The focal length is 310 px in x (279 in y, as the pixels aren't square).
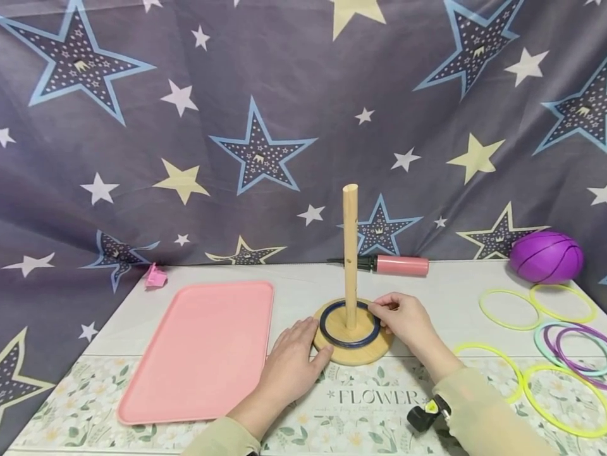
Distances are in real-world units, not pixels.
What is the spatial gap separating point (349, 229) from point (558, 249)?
18.07 inches

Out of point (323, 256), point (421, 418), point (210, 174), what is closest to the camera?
point (421, 418)

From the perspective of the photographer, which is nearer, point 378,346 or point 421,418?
point 421,418

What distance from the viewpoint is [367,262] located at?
72.2 cm

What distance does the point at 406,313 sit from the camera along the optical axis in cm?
50.4

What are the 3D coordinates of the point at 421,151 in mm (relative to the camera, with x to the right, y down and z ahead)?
(241, -173, 605)

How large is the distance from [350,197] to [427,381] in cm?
36.1

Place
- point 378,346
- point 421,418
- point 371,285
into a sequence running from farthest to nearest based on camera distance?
point 371,285
point 378,346
point 421,418

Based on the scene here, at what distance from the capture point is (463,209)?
66.2cm

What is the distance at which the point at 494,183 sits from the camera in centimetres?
61.9

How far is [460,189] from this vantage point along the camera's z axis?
0.639 m

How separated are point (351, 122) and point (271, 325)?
447 millimetres

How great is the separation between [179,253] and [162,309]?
155 mm

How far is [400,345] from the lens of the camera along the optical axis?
0.534 m

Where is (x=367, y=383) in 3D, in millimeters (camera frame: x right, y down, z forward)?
(105, 281, 492)

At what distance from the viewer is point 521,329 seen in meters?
0.541

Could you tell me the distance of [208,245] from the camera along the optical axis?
735mm

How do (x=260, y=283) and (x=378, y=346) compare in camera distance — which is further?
(x=260, y=283)

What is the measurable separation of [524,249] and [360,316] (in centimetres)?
37.9

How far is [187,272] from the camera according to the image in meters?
0.789

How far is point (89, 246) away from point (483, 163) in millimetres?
785

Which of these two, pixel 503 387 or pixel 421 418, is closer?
pixel 421 418

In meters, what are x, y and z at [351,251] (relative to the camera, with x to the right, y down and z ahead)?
(0.071, 0.039, 0.452)
